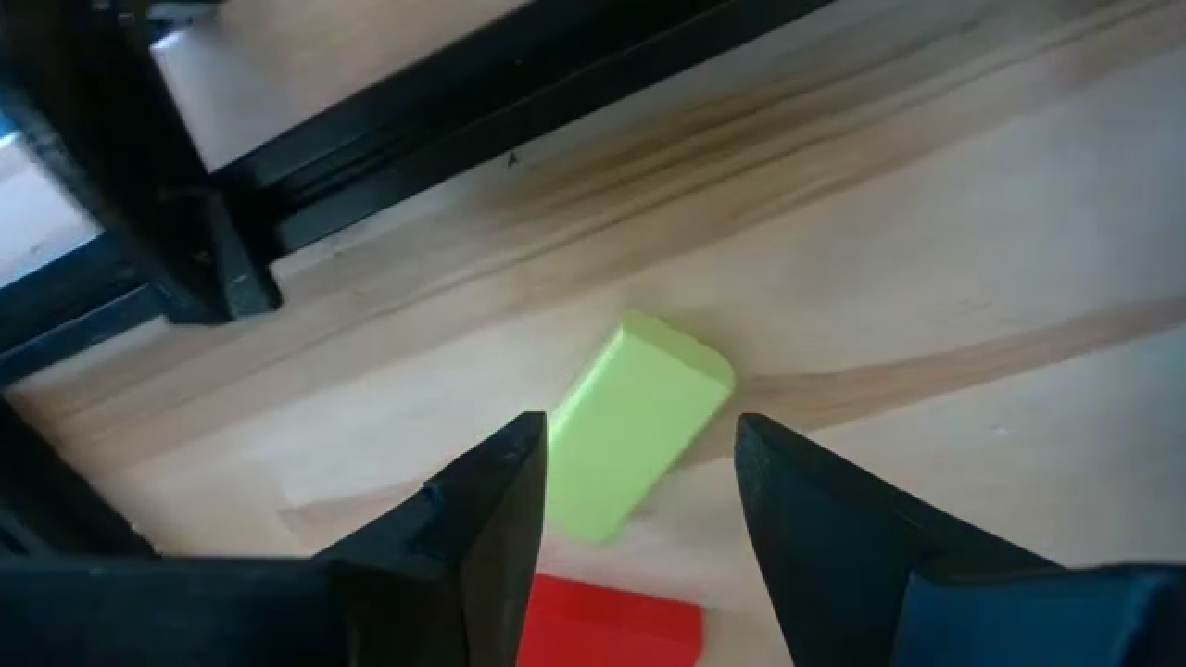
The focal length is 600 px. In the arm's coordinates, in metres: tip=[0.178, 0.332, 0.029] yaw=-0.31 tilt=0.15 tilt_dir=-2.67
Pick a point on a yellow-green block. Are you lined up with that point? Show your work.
Yellow-green block: at (636, 425)
Spot straight below the gripper: (655, 376)
Error right in the image ≈ -0.004 m
Error up in the image ≈ -0.014 m
Image right, in the arm's axes = (cos(yaw), sin(yaw)) = (cos(-0.31), sin(-0.31)) = (0.952, -0.305)
Image up, in the arm's axes = (-sin(yaw), cos(yaw)) = (0.305, 0.952)
Move = error right × image right + error up × image up = -0.004 × (0.952, -0.305) + (-0.014) × (0.305, 0.952) = (-0.008, -0.012) m
New position = tip + move = (0.178, 0.332) + (-0.008, -0.012) = (0.170, 0.320) m
Distance to move = √((-0.008)² + (-0.012)²) = 0.014 m
Lined up (within 0.02 m)? 0.014 < 0.02, so yes
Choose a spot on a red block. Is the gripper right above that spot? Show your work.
Red block: at (612, 621)
Spot straight below the gripper: (655, 376)
Error right in the image ≈ -0.010 m
Error up in the image ≈ -0.089 m
Image right, in the arm's axes = (cos(yaw), sin(yaw)) = (cos(-0.31), sin(-0.31)) = (0.952, -0.305)
Image up, in the arm's axes = (-sin(yaw), cos(yaw)) = (0.305, 0.952)
Move = error right × image right + error up × image up = -0.010 × (0.952, -0.305) + (-0.089) × (0.305, 0.952) = (-0.037, -0.082) m
New position = tip + move = (0.178, 0.332) + (-0.037, -0.082) = (0.141, 0.250) m
Distance to move = √((-0.037)² + (-0.082)²) = 0.090 m
Lined up (within 0.02 m)? 0.090 ≥ 0.02, so no
